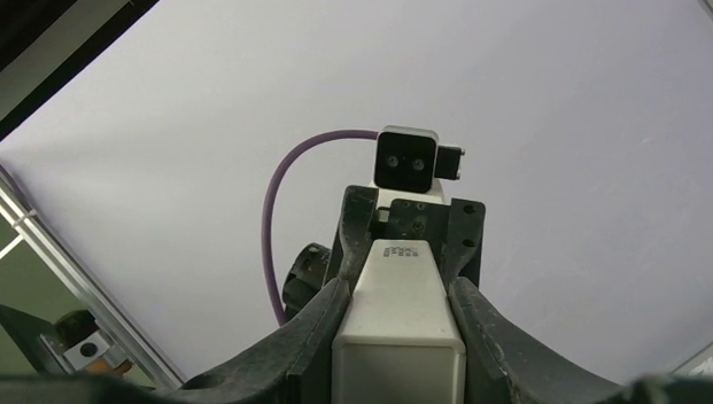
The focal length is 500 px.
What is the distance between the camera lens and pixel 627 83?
718 mm

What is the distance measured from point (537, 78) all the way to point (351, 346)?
2.381 ft

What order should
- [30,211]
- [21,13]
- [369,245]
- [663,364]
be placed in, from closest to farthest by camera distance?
[369,245] < [663,364] < [30,211] < [21,13]

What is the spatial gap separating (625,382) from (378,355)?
81.8 cm

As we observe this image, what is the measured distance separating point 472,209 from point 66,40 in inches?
107.59

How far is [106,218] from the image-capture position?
852 millimetres

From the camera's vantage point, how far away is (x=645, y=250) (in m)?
0.730

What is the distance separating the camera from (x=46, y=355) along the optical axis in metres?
0.758

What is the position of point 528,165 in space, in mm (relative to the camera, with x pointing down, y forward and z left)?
(-56, 747, -266)

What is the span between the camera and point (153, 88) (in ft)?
2.708

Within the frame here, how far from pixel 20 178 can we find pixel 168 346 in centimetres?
36.7

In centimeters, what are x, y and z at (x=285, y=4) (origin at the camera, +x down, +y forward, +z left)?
(-30.1, 78.5, 10.6)

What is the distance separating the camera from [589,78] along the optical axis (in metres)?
0.726

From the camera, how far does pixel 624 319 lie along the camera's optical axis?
74.1 cm

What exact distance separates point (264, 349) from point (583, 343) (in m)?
0.789

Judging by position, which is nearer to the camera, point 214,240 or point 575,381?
point 575,381

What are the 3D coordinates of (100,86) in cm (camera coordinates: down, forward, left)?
(-18.3, 83.8, 40.5)

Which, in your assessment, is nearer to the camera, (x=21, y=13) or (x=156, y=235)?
(x=156, y=235)

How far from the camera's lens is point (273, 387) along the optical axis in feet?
0.227

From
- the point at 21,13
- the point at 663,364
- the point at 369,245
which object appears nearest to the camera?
the point at 369,245

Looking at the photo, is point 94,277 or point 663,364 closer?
point 663,364

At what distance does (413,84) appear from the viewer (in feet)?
2.509

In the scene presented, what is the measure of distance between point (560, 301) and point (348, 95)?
1.522 feet
